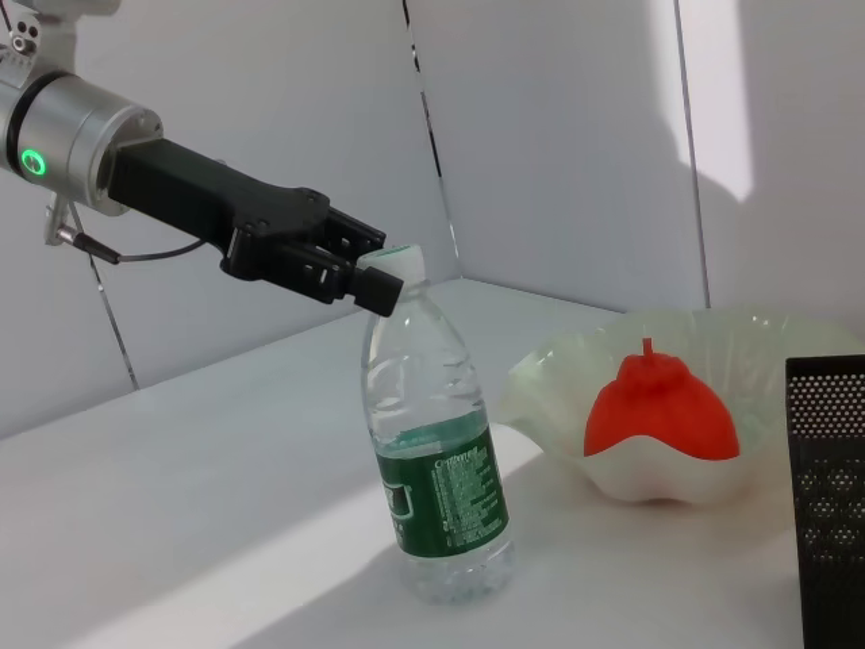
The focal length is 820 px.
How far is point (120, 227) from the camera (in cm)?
84.2
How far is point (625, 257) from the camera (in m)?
0.753
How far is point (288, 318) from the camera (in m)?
0.943
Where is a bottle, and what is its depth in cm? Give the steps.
Pixel: (425, 409)
Edges: (388, 250), (468, 599)
Apparent span = √((468 - 388)² + (599 - 250)²) = 358 px
True span ≈ 17.9 cm
Depth = focal length · true span / apparent span = 820 · 17.9 / 358 = 41.0 cm
